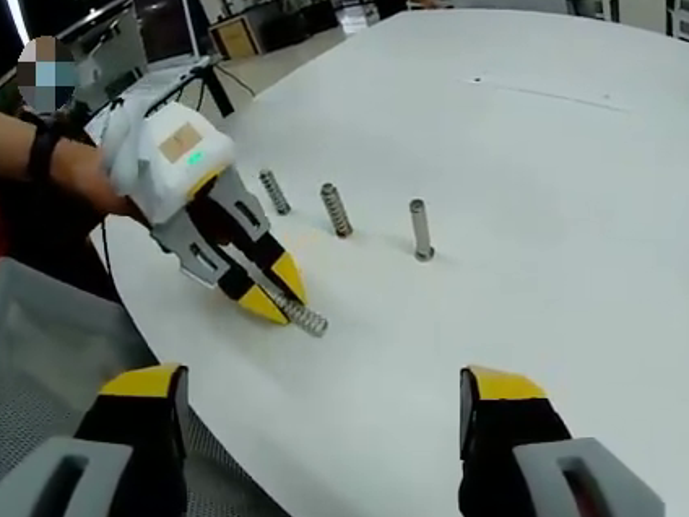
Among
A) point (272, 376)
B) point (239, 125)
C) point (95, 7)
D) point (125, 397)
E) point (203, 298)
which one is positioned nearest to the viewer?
point (125, 397)

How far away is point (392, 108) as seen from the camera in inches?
19.13

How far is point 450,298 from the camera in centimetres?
25.9

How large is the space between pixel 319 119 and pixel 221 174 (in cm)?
33.0

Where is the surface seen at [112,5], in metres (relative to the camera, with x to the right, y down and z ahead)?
(-3.833, -4.157, 3.576)

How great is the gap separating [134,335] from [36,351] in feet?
0.450

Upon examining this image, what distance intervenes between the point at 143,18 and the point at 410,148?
71.0 cm

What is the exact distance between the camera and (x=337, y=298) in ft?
0.952

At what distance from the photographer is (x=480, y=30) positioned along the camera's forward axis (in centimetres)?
66.6

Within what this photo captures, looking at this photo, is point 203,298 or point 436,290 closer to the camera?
point 436,290

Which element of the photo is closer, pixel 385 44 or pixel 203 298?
pixel 203 298

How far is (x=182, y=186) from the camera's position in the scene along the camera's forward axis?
0.180 meters

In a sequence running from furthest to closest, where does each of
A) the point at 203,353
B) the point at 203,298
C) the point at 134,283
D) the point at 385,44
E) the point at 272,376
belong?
the point at 385,44
the point at 134,283
the point at 203,298
the point at 203,353
the point at 272,376

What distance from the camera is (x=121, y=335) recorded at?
0.329 metres

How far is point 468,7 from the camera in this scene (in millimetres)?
947

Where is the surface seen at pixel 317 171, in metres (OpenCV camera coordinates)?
(-0.033, -0.110, 0.426)

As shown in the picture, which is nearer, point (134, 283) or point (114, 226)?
point (134, 283)

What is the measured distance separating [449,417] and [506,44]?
0.714 meters

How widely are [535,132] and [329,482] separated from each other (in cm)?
41.9

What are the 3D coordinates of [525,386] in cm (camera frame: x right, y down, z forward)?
(5.4, 3.9, 8.8)

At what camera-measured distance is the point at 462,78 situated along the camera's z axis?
499mm

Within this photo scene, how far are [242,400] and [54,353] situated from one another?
0.195m

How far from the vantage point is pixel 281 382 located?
0.251 m
